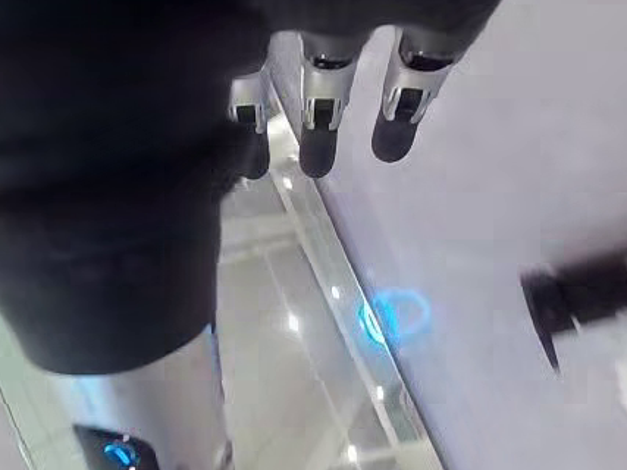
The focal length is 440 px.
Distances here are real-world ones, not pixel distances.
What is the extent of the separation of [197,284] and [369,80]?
42.4 cm

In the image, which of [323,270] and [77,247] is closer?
[77,247]

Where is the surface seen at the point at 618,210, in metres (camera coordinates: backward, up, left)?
(-0.402, 0.017, -0.244)

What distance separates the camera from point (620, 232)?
0.402 metres

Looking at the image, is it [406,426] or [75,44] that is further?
[406,426]

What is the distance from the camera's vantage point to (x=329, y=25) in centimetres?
7.4

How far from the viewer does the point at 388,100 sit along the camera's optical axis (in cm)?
15.5

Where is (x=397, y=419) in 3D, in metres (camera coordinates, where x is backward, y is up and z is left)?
(-0.468, -0.195, -0.088)

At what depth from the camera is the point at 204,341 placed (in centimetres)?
7.1

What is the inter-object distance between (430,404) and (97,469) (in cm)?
43.7

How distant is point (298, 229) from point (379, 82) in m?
0.162

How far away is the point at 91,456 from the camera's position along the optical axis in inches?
2.68

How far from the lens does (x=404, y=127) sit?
0.163m

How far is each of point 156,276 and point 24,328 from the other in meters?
0.021

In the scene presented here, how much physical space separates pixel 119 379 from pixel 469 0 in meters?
0.081

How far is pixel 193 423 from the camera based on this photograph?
0.238 feet

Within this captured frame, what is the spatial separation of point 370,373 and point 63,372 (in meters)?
0.444

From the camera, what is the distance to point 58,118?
0.046 metres

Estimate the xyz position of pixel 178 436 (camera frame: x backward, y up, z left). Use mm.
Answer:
(-71, -35, 23)

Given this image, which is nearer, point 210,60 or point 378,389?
point 210,60

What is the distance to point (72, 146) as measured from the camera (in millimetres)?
48

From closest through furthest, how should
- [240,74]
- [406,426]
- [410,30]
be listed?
[240,74] → [410,30] → [406,426]

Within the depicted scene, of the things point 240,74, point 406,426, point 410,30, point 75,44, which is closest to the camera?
point 75,44
